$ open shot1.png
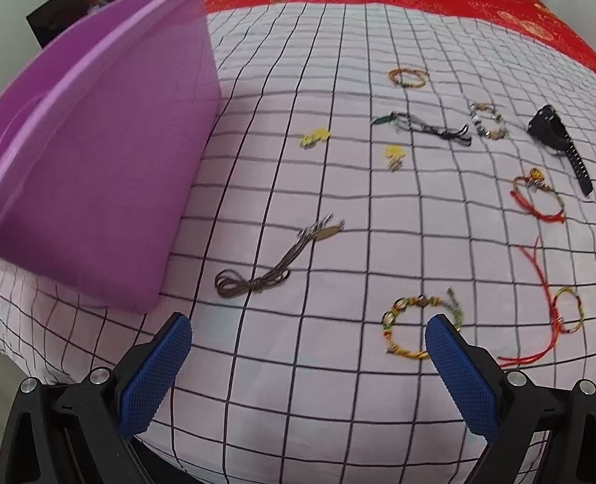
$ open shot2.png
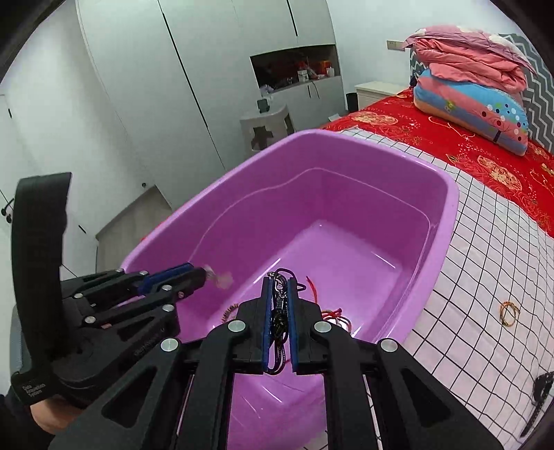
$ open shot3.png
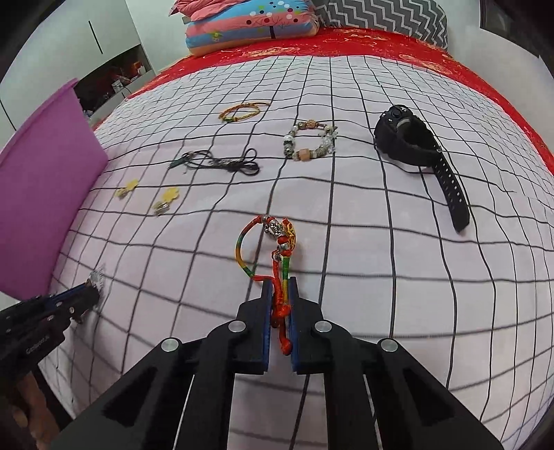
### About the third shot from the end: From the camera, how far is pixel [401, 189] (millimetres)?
262

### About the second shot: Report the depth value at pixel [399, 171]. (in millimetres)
236

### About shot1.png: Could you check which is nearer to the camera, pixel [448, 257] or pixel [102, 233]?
pixel [102, 233]

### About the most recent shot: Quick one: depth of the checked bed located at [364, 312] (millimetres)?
119

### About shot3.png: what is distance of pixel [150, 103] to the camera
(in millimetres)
414

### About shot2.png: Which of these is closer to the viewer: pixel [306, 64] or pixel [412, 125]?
pixel [412, 125]

